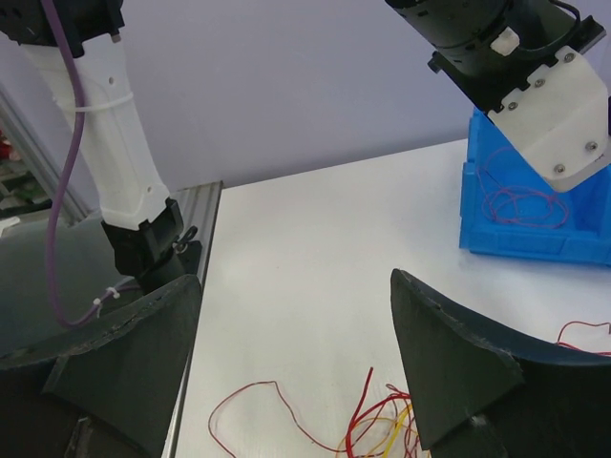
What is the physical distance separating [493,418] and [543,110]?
0.23 meters

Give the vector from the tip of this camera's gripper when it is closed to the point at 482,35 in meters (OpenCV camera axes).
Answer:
(0.107, -0.133, 0.067)

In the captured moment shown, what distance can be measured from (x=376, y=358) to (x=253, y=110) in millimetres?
484

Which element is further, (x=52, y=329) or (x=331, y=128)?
(x=331, y=128)

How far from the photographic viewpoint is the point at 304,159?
750 millimetres

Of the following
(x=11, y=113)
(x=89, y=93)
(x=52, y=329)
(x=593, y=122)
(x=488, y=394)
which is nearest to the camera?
(x=488, y=394)

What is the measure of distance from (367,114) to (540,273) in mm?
407

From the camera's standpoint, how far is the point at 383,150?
29.51 inches

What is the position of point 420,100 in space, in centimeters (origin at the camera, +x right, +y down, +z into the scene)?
(20.9, -24.2, 69.3)

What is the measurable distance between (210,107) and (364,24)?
29.6 cm

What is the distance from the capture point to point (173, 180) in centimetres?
75.8

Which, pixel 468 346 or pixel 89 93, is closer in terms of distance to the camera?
pixel 468 346

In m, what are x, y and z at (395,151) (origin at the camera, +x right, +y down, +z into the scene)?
(0.176, -0.161, 0.753)

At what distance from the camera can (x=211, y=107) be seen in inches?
26.44

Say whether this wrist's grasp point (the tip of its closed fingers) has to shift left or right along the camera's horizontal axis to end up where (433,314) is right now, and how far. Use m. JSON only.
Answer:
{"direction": "right", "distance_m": 0.038}

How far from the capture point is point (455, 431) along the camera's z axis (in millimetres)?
84

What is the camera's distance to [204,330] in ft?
1.55

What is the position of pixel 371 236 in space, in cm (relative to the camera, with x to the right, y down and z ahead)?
(9.4, 0.6, 55.1)

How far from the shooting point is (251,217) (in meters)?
0.65

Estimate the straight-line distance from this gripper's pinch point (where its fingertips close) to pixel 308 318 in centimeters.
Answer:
32.0

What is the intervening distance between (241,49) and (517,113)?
0.50m

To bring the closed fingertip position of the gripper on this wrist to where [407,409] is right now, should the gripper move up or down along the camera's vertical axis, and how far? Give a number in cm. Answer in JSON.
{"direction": "down", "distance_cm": 14.5}

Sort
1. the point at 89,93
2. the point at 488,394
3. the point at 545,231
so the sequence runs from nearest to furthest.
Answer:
the point at 488,394 < the point at 89,93 < the point at 545,231

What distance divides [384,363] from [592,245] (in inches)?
10.12

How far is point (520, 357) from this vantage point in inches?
2.52

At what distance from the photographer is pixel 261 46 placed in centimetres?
61.5

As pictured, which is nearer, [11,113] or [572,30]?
[572,30]
